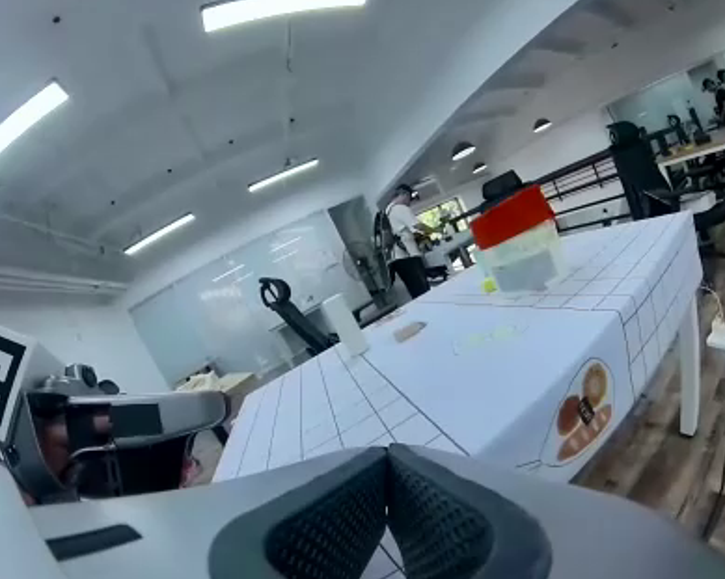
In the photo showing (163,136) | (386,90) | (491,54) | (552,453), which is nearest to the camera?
(552,453)

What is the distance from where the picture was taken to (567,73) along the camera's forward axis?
321.3 centimetres

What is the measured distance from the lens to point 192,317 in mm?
4665

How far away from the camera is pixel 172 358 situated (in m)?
4.505

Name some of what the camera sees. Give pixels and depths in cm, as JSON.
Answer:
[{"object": "container", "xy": [517, 239], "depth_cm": 52.5}]

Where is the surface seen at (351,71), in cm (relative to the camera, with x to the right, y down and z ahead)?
(-22.2, -316.7, 355.6)

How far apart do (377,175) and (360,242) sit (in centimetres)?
137.8

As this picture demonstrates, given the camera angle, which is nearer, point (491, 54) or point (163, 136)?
point (491, 54)

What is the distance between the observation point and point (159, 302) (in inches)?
177.83

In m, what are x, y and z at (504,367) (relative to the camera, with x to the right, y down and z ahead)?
(0.199, 0.110, 0.357)

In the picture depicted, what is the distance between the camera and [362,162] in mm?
5749

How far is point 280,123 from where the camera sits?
411.7 cm

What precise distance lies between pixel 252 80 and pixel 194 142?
1267mm

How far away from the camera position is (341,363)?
77.0 centimetres

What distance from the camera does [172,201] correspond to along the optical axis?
441.9 centimetres

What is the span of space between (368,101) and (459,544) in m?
5.186

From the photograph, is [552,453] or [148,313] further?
[148,313]

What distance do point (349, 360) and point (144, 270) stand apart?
5393 millimetres
